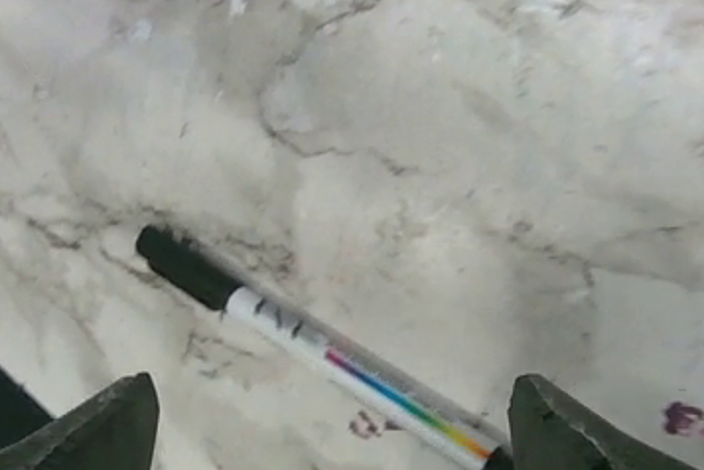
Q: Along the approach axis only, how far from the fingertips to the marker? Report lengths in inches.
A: 3.6 inches
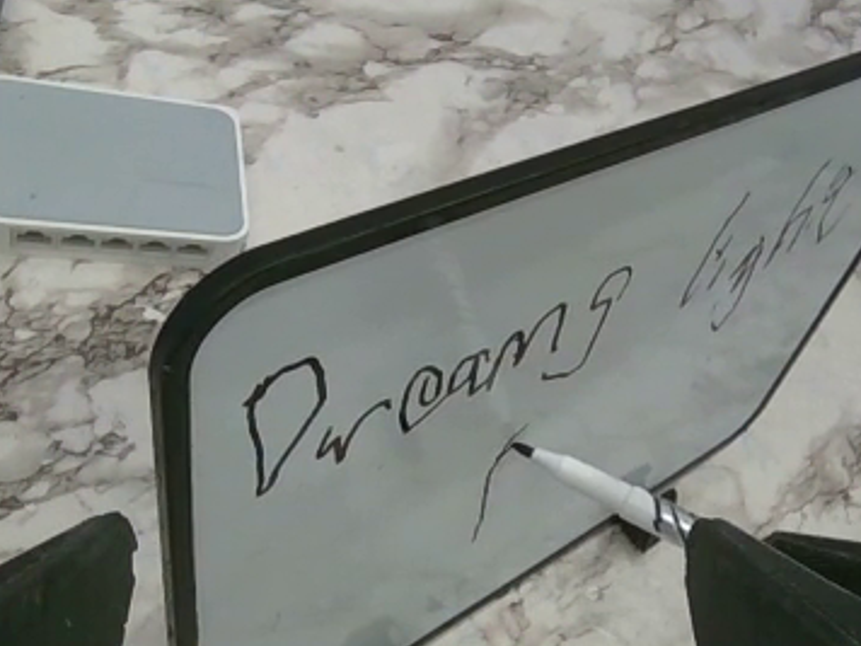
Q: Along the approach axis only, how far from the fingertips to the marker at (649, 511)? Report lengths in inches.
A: 2.6 inches
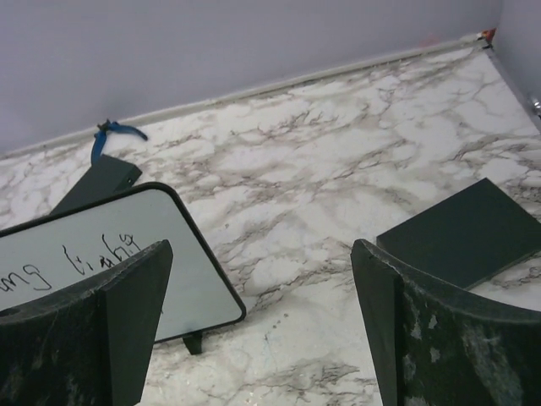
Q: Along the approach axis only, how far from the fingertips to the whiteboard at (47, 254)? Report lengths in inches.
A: 3.4 inches
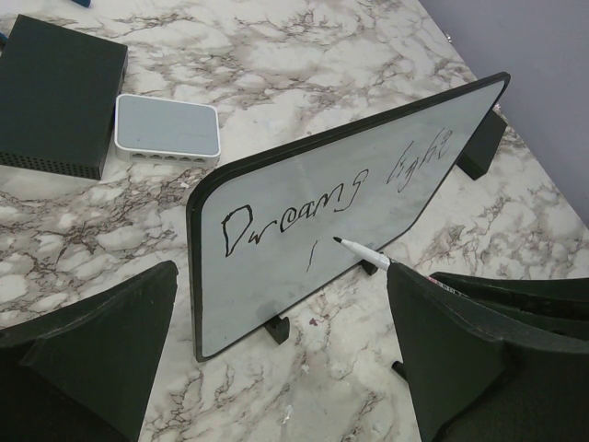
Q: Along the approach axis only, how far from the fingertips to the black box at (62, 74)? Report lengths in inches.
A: 10.0 inches
